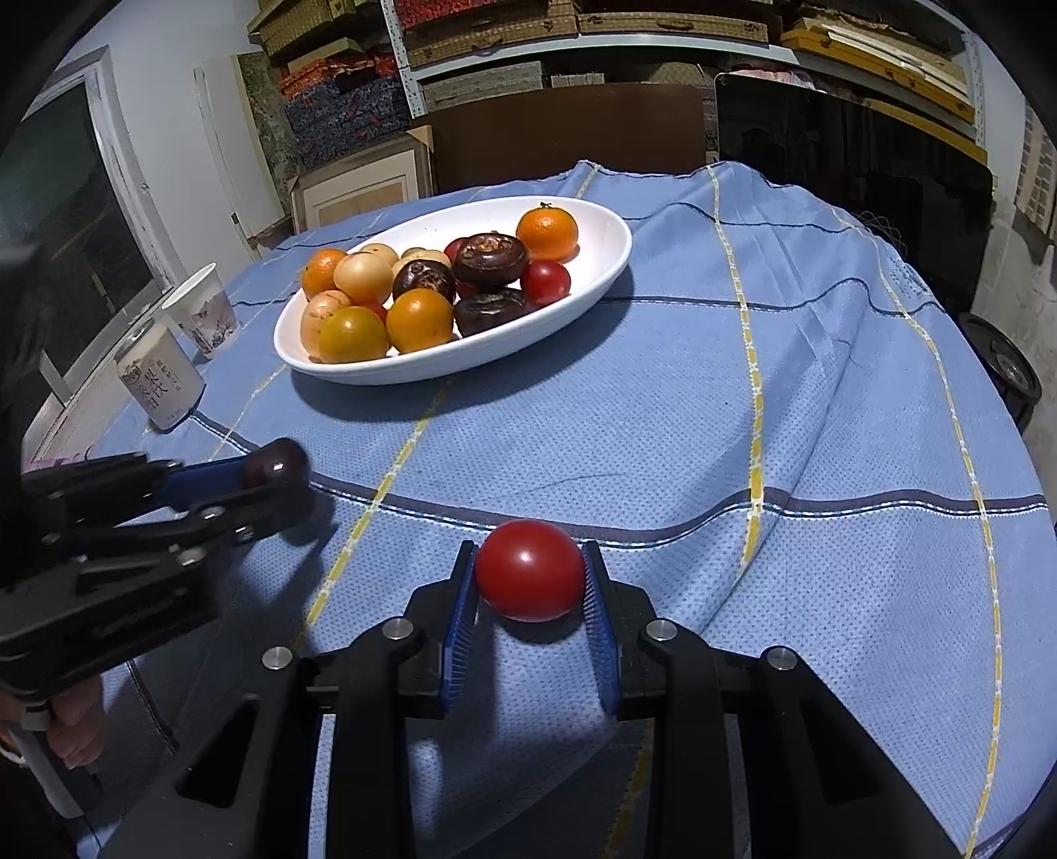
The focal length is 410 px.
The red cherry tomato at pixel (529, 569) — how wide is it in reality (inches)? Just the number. 1.2
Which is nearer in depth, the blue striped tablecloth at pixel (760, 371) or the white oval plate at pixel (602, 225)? blue striped tablecloth
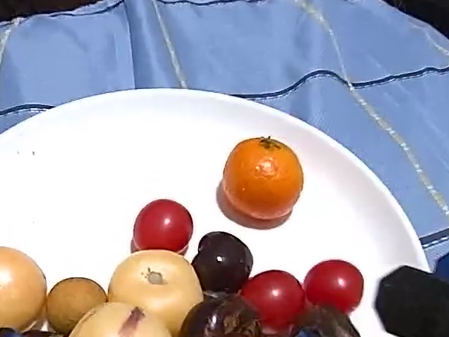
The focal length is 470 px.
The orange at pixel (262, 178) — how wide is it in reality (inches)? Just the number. 1.7
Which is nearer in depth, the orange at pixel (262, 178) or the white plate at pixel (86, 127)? orange
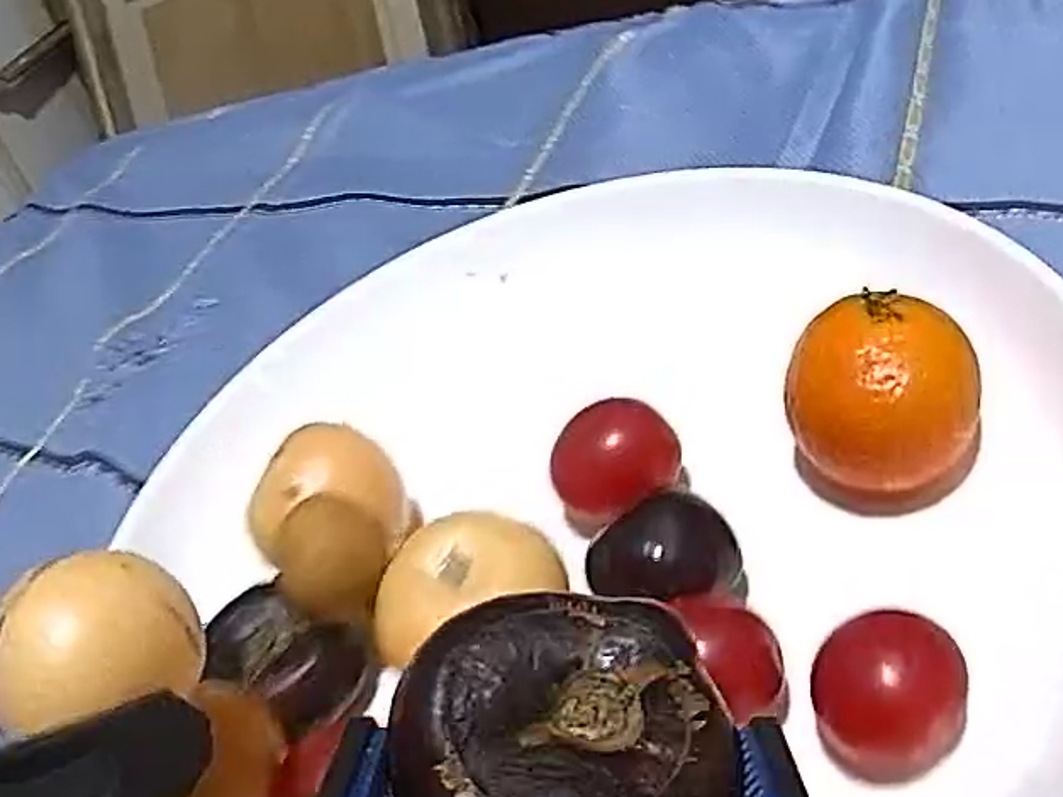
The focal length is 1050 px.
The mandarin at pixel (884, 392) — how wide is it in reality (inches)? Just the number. 1.7
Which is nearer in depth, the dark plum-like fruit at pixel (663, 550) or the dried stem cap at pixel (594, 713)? dried stem cap
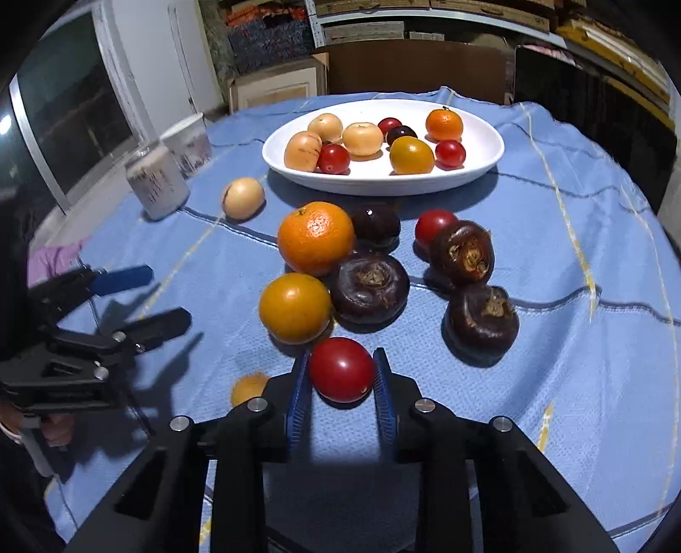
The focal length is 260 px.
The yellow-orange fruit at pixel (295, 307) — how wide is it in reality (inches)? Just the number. 1.4
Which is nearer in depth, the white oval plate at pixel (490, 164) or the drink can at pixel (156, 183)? white oval plate
